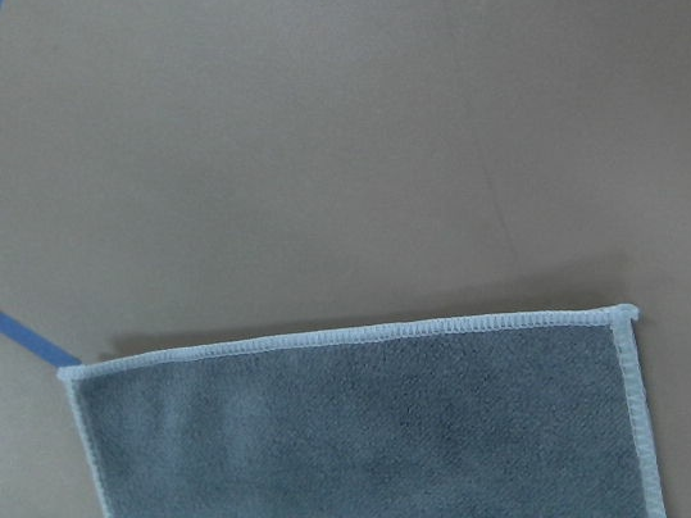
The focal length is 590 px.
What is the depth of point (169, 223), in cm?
25.4
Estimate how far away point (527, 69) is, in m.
0.215
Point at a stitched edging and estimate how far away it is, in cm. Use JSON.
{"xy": [380, 332], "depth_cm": 24.0}
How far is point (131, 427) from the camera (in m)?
0.270
